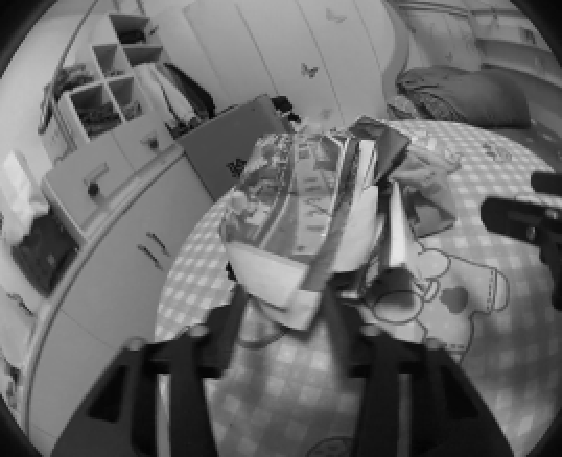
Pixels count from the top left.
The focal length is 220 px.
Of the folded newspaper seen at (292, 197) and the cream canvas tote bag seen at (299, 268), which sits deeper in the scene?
the folded newspaper
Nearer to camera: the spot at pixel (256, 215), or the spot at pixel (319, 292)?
the spot at pixel (319, 292)
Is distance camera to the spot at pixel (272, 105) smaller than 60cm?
no
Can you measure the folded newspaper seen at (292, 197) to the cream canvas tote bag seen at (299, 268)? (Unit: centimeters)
5.0cm
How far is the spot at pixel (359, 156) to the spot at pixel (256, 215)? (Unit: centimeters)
8.5cm
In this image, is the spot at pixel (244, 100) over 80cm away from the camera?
yes
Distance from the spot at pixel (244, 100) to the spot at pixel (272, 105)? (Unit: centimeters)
48.8cm
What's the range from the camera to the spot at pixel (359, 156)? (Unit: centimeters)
13.6cm
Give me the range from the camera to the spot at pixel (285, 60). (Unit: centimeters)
115.4cm
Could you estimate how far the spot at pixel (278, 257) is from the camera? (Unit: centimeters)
13.3cm
